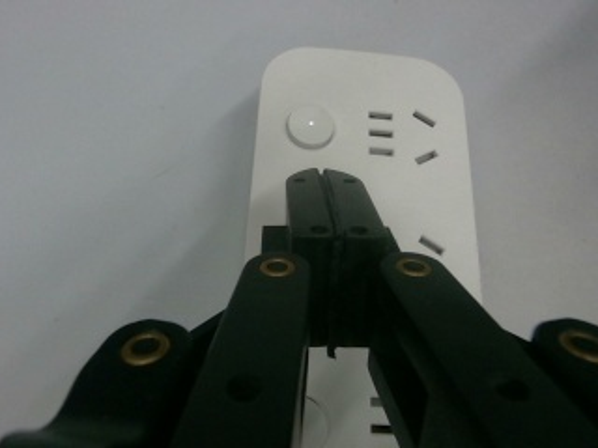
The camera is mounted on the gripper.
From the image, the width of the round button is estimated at 1.5 cm.
